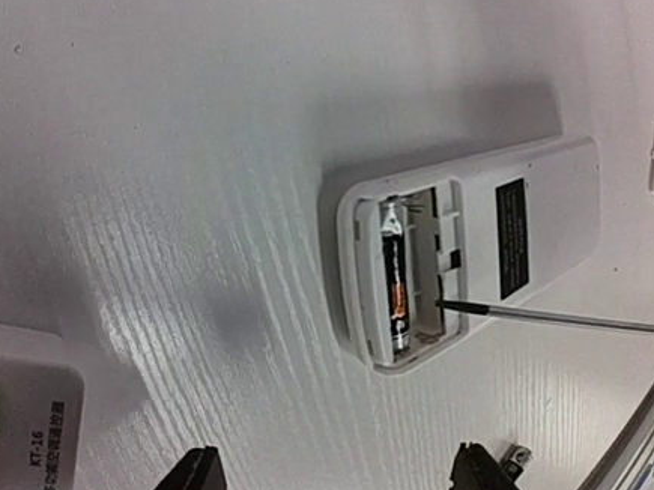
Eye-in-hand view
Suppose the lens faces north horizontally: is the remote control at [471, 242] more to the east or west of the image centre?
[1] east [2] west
[1]

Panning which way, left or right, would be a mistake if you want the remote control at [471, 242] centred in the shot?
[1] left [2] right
[1]

